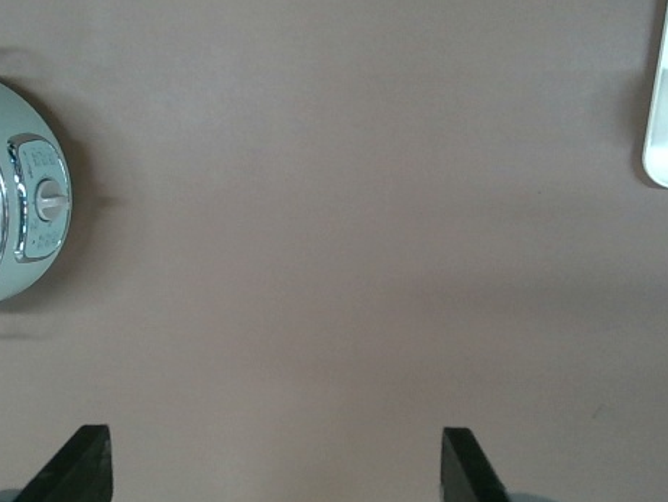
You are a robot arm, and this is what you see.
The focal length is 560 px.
* **point (655,123) observed depth:** 0.57m
* **point (473,243) → point (655,123) length:** 0.21m
* **measured depth of point (91,395):** 0.65m
* **point (573,434) range from camera:** 0.64m
* **range to point (214,133):** 0.59m
* **point (583,33) distance from lens:** 0.56m
